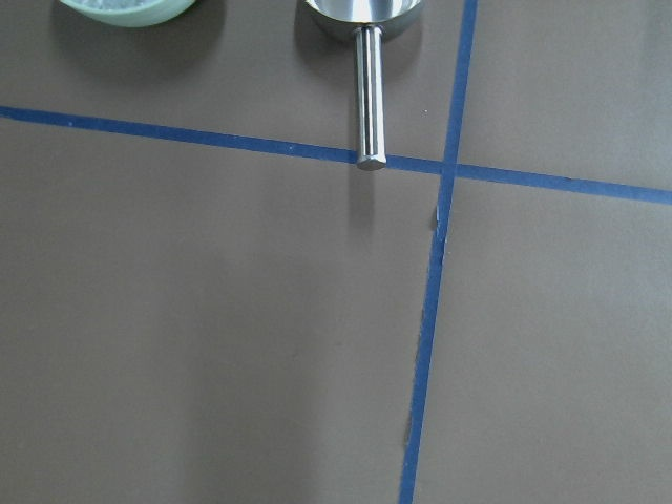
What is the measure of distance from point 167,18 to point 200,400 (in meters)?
0.274

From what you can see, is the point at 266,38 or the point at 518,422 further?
the point at 266,38

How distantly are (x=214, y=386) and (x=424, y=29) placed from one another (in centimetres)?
30.9

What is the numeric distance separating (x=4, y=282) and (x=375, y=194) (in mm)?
284

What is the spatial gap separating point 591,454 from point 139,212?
37.2 cm

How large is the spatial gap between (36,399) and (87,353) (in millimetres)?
50

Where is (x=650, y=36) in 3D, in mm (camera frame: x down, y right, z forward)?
(-162, 237, 365)

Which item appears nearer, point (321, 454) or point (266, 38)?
point (321, 454)

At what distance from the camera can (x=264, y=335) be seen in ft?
1.163

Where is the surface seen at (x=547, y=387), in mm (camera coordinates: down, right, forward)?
(99, 151, 348)

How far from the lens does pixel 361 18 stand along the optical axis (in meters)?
0.347

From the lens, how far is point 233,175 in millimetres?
364

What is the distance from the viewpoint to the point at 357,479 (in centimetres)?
34.5

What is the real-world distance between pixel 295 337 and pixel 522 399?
16.9 centimetres

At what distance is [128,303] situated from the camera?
358 millimetres

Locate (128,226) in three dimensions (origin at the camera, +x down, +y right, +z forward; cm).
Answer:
(-1.8, -15.6, 36.2)

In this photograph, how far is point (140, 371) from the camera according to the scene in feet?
1.162

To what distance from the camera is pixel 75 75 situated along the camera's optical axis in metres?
0.372

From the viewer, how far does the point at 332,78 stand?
36.8cm

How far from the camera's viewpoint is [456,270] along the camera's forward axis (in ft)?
1.165
